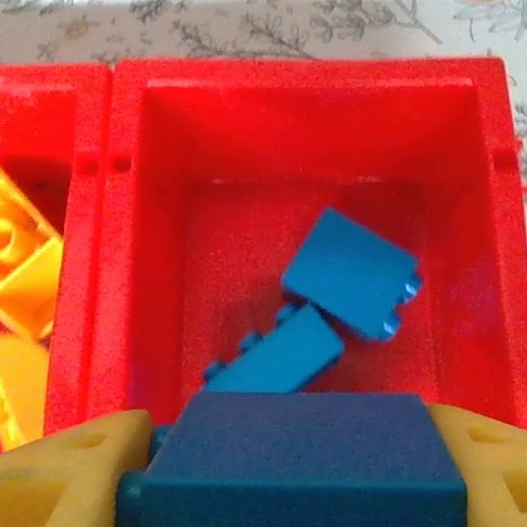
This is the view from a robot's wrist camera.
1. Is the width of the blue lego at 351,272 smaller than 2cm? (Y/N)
N.
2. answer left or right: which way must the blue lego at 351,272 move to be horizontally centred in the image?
Left.
